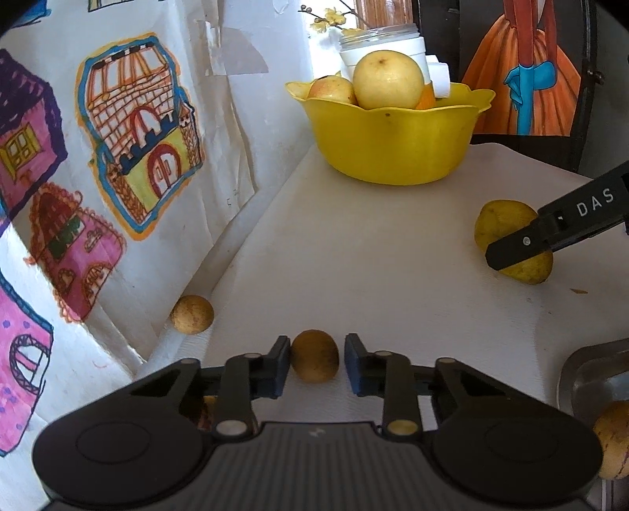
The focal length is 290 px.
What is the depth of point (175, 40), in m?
0.115
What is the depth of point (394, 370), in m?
0.089
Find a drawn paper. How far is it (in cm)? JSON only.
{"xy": [130, 157], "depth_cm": 11.5}
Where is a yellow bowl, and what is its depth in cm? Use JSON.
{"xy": [388, 137], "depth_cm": 21.0}
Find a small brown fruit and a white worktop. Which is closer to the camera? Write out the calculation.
Small brown fruit: at (314, 355), depth ≈ 13.6 cm
White worktop: at (393, 267), depth ≈ 20.5 cm
Depths: 13.6 < 20.5
Closer to the camera: small brown fruit
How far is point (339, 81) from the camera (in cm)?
22.7
